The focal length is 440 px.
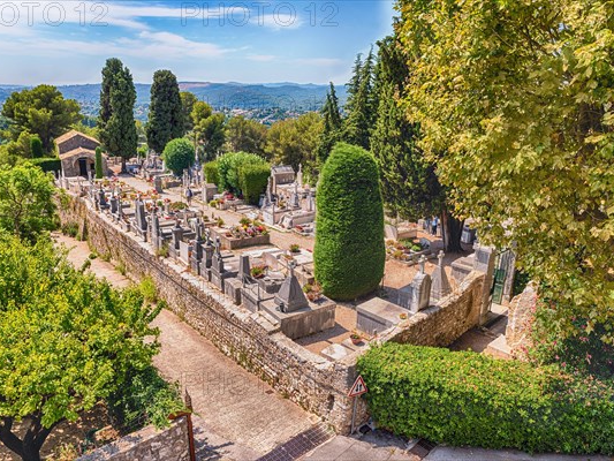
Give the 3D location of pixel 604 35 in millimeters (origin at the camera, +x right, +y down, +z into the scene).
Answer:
(4038, -2656, 6087)

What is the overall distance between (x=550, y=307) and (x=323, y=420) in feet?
17.2

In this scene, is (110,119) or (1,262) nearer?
(1,262)

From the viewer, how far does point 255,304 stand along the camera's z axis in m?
13.1

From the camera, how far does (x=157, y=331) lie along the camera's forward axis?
28.4 feet

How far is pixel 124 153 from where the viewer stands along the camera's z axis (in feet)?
144

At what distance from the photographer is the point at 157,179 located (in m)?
35.4

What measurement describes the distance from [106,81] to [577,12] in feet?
150

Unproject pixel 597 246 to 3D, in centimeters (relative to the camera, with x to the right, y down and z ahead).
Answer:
(472, 25, 729)

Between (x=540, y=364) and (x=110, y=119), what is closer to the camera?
(x=540, y=364)

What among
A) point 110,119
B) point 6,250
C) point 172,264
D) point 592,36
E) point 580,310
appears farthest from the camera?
point 110,119

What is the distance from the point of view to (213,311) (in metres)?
13.5

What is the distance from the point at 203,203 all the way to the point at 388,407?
25.8 metres

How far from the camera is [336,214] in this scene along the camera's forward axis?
48.1 ft

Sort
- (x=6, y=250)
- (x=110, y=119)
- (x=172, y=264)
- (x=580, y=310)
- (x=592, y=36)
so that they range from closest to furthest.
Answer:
(x=592, y=36)
(x=580, y=310)
(x=6, y=250)
(x=172, y=264)
(x=110, y=119)

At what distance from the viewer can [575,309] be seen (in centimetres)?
815

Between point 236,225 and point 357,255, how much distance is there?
11.2 m

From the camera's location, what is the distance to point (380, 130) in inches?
771

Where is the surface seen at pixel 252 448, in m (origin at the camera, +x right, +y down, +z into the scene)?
(-1.07, 4.29, 8.58)

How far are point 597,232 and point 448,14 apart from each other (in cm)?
534

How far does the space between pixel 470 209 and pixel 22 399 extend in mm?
8911

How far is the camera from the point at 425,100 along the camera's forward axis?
396 inches

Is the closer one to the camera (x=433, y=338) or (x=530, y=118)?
(x=530, y=118)
